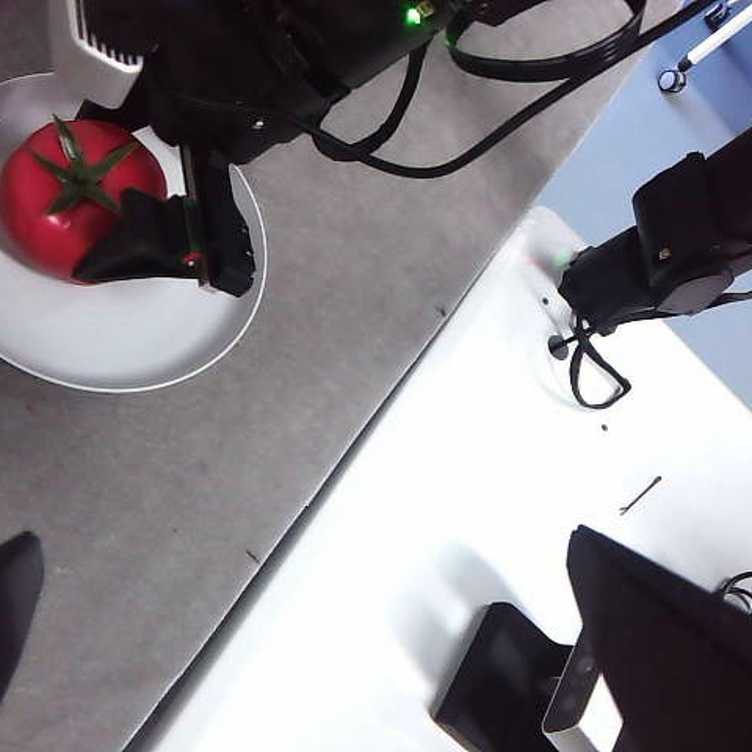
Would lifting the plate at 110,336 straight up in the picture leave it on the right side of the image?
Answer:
no
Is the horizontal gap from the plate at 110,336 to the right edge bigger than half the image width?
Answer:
yes
